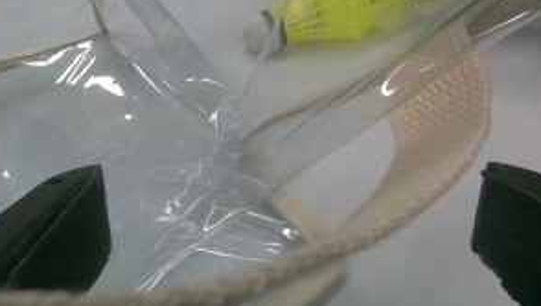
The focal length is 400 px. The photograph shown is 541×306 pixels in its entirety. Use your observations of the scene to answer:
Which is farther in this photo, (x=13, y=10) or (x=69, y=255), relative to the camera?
(x=13, y=10)

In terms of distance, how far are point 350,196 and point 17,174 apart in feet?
0.555

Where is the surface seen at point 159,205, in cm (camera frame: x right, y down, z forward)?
(-5.4, 2.5, 18.9)

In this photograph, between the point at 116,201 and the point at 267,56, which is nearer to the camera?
the point at 116,201

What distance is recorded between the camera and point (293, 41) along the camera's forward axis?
284 millimetres

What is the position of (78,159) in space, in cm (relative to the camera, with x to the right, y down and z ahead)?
(-10.2, 0.3, 20.6)

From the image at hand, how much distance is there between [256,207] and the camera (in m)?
0.187

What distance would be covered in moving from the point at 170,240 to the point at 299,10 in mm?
182

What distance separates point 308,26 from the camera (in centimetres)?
27.8

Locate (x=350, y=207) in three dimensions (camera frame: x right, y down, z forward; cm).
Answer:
(3.9, 2.6, 19.6)

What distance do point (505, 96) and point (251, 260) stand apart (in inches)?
8.14

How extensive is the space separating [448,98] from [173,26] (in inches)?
10.10

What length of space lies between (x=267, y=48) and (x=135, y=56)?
0.093m

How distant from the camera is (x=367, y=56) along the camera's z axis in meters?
0.292

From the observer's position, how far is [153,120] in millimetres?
230

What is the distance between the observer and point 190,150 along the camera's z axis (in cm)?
21.6

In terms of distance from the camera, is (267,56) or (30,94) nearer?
(30,94)

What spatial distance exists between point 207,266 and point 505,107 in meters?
0.213

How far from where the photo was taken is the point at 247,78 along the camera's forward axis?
0.873 ft

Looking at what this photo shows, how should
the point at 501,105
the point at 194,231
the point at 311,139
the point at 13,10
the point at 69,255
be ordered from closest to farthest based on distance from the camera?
the point at 69,255 < the point at 194,231 < the point at 311,139 < the point at 501,105 < the point at 13,10

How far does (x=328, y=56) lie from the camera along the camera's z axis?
290mm

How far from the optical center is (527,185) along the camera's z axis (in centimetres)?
8.4

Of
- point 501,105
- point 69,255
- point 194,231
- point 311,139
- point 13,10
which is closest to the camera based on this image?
point 69,255
